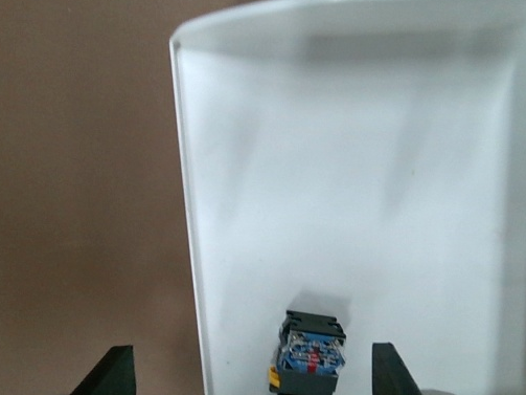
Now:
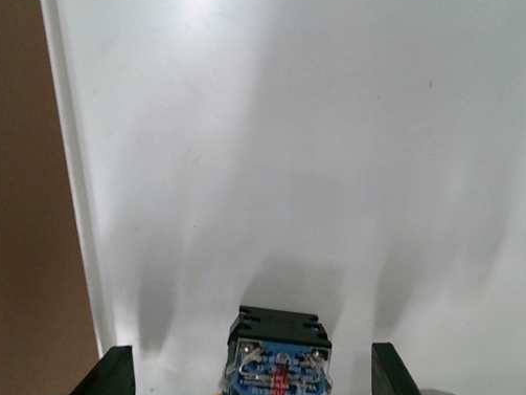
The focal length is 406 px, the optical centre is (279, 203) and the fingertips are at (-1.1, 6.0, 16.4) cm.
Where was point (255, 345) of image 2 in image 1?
[299, 335]
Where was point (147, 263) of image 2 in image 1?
[229, 282]
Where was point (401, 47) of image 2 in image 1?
[394, 150]
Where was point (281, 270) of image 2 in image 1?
[313, 290]
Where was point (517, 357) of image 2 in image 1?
[467, 347]
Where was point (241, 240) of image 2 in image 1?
[288, 269]
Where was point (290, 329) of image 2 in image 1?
[319, 326]
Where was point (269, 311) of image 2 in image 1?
[305, 314]
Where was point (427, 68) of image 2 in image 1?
[411, 162]
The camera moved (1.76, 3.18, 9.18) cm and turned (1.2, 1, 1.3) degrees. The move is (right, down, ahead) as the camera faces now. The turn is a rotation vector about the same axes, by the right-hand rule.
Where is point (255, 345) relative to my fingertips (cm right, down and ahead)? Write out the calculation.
Same point in image 1: (299, 335)
Lens distortion: small
Corrected for the turn = (299, 335) rotated by (-1.2, -1, -1.3) degrees = (295, 344)
Shift in x = 295 − 255 = 40 px
Pixels from centre = 295 − 279 = 16 px
Depth = (focal length × move right − pixels from centre × move ahead) ÷ shift = (406 × 1.76 − 16 × 9.18) ÷ 40 = (714.56 − 146.88) ÷ 40 = 567.68 ÷ 40 = 14.2 cm
Right of the camera = (x − centre x) × depth ÷ focal length = (255 − 279) × 14.2 ÷ 406 = -0.8 cm
Down from the camera = (y − centre y) × depth ÷ focal length = (345 − 203) × 14.2 ÷ 406 = 5.0 cm
From the fingertips = (right, down, depth) − fingertips = (-0.8, 5.0, 14.2) − (-1.1, 6.0, 16.4) = (0.3, -1.0, -2.2) cm
Between the fingers? maybe
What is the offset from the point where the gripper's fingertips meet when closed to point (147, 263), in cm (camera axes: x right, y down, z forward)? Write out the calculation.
Same point in image 1: (229, 282)
Lens distortion: small
Corrected for the turn = (229, 282) rotated by (-1.2, -1, -1.3) degrees = (223, 292)
Shift in x = 223 − 147 = 76 px
Pixels from centre = 223 − 279 = -56 px
Depth = (focal length × move right − pixels from centre × move ahead) ÷ shift = (406 × 1.76 − (-56) × 9.18) ÷ 76 = (714.56 − (-514.08)) ÷ 76 = 1228.64 ÷ 76 = 16.2 cm
Right of the camera = (x − centre x) × depth ÷ focal length = (147 − 279) × 16.2 ÷ 406 = -5.3 cm
Down from the camera = (y − centre y) × depth ÷ focal length = (263 − 203) × 16.2 ÷ 406 = 2.4 cm
From the fingertips = (right, down, depth) − fingertips = (-5.3, 2.4, 16.2) − (-1.1, 6.0, 16.4) = (-4.2, -3.6, -0.2) cm
Between the fingers? no
